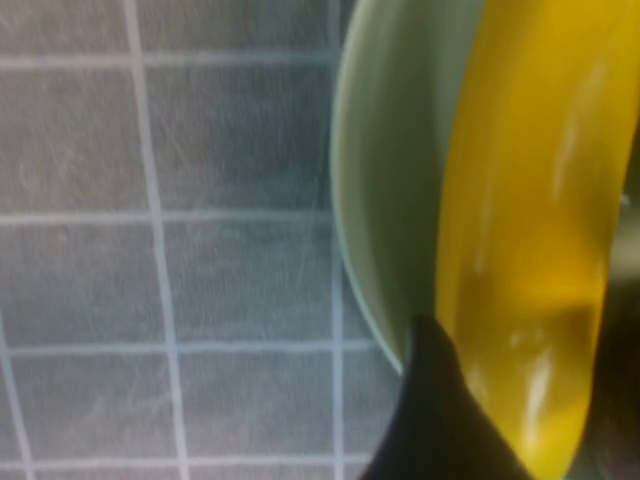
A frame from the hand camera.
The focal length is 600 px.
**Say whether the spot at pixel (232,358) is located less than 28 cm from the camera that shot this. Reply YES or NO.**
YES.

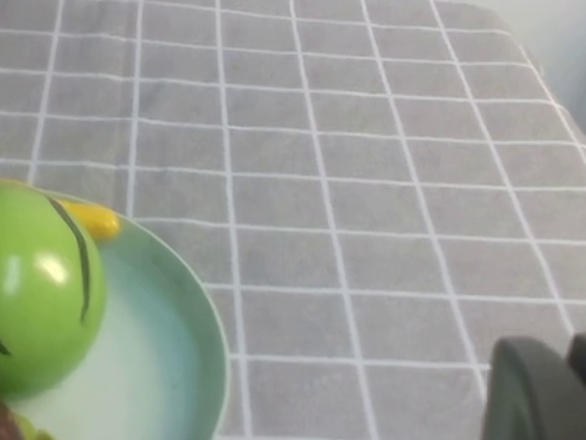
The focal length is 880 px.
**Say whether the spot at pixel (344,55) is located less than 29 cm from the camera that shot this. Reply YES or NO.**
NO.

